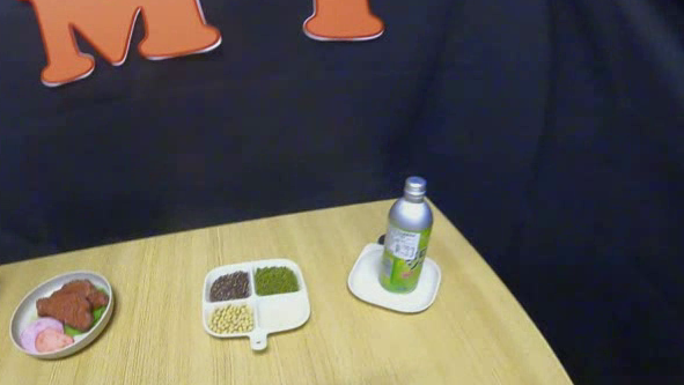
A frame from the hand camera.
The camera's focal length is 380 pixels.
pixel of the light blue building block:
Not in this picture.
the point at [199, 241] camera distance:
689 millimeters.
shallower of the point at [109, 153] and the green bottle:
The green bottle.
